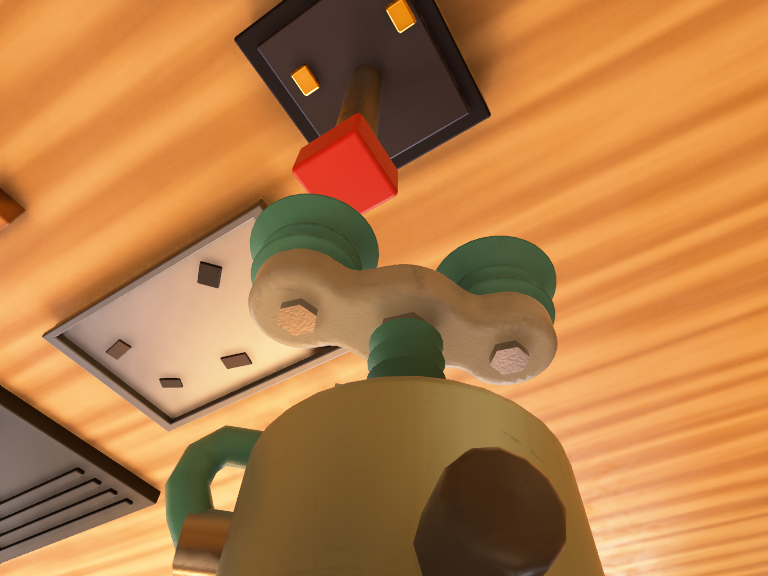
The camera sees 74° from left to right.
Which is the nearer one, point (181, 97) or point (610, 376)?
point (181, 97)

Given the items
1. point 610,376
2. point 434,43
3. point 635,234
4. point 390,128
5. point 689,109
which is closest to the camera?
point 434,43

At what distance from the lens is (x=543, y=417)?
55.9 cm

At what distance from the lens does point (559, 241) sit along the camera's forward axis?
1.397 ft

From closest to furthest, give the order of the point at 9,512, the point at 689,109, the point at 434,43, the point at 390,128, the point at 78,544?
the point at 434,43, the point at 390,128, the point at 689,109, the point at 9,512, the point at 78,544

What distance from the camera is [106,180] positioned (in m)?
0.405

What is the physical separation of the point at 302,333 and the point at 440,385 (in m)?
0.051

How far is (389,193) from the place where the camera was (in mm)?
194

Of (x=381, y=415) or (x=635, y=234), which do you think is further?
(x=635, y=234)

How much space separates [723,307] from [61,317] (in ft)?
2.029

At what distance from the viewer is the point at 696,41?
0.333 metres

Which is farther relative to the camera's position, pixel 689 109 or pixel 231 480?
pixel 231 480

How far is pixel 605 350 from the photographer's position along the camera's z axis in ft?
1.631

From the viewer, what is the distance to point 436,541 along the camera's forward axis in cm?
4.5

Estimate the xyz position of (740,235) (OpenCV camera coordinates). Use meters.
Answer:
(0.291, -0.043, 0.417)

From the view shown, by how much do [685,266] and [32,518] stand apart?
83.7 cm

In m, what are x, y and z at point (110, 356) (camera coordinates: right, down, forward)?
(-0.271, 0.068, 0.506)

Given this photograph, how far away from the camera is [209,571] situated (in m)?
0.066

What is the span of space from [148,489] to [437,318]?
0.675 meters

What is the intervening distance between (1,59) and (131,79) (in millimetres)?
88

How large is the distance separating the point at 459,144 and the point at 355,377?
264 mm

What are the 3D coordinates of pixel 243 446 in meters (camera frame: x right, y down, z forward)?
(-0.022, 0.025, 0.080)

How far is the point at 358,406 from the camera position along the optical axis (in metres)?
0.065
